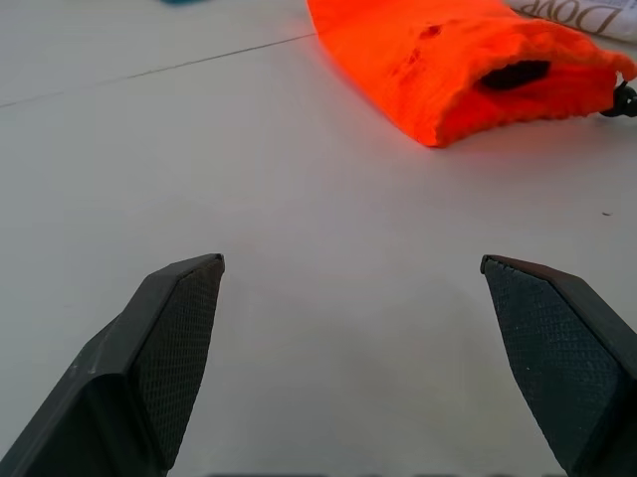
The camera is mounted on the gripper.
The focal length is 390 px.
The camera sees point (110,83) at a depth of 9.4in.
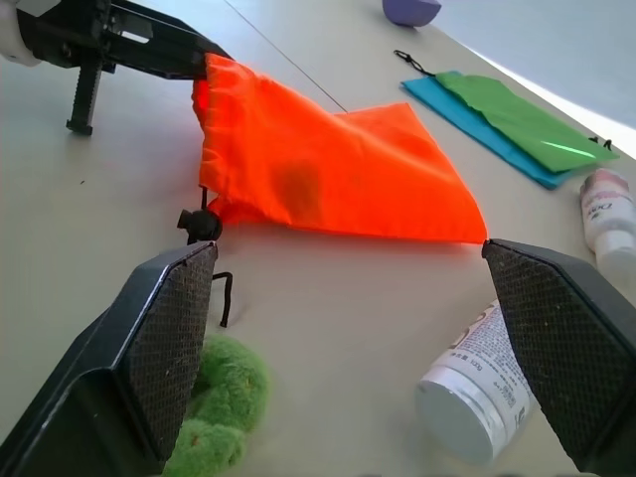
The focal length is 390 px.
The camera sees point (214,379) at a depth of 5.6in.
